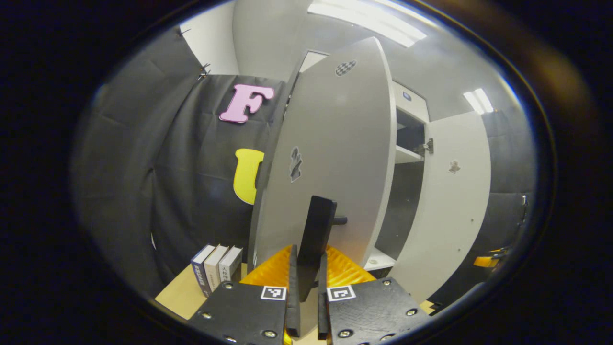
what depth is pixel 220,188 at
(Unit: cm) Answer in JSON.
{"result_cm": 43.3}
Compute the depth of pixel 216,272 in camera coordinates. (Unit: cm) Answer in JSON.
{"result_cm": 15.0}
Which of pixel 335,280 and pixel 337,129 is at the greater distance from the camera? Answer in JSON.
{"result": "pixel 337,129"}
Which has more distance from the camera: pixel 252,275 or pixel 225,174? Answer in JSON.
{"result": "pixel 225,174"}
What distance separates pixel 268,72 from the camera (cm)? Answer in JSON.
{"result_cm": 87.4}
Calculate the distance from pixel 335,280 to pixel 268,72. (Unit: cm) Answer in JSON.
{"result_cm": 127.5}
